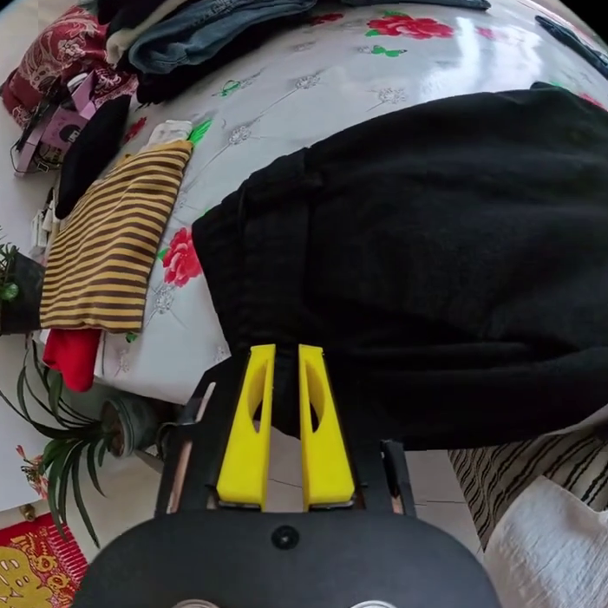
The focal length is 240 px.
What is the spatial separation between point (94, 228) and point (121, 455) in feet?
3.24

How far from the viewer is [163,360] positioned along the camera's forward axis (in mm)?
270

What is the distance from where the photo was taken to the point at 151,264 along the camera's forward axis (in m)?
0.30

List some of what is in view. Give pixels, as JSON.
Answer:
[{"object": "floral bed cover", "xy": [357, 89]}, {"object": "black pants", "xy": [478, 253]}]

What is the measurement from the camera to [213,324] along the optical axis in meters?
0.25

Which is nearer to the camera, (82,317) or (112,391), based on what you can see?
(82,317)

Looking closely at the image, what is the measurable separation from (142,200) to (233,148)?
0.14 metres

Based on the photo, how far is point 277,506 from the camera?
40.95 inches

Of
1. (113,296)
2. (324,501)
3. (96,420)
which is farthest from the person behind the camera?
(96,420)

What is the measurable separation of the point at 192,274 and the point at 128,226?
116 millimetres

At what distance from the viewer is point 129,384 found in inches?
11.98

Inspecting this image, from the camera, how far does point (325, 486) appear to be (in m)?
0.06

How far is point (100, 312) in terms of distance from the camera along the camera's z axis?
247 millimetres

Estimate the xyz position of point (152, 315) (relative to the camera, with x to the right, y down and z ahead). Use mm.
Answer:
(-202, 8, 287)

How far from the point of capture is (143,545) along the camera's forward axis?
29 millimetres

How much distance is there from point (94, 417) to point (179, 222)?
1062 millimetres

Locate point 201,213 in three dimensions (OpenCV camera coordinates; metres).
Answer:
(-0.130, -0.121, 0.294)

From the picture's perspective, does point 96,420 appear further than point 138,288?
Yes
